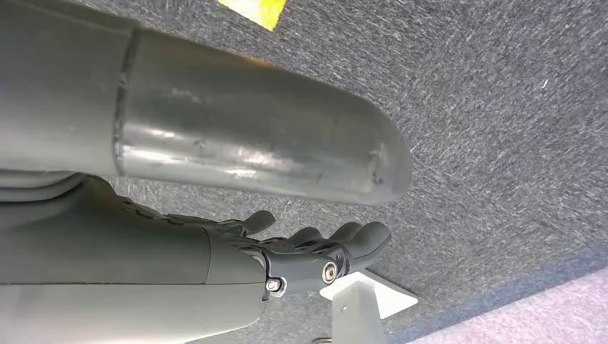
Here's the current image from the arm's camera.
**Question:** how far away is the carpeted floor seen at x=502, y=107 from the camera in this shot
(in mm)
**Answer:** 782

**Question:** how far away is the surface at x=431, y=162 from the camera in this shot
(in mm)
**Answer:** 979

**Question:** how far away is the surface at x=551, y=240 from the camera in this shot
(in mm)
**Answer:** 1110

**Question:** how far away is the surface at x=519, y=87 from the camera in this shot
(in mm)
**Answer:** 734

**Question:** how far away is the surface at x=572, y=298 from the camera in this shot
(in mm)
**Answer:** 1357

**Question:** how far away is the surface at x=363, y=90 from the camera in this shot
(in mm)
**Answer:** 858

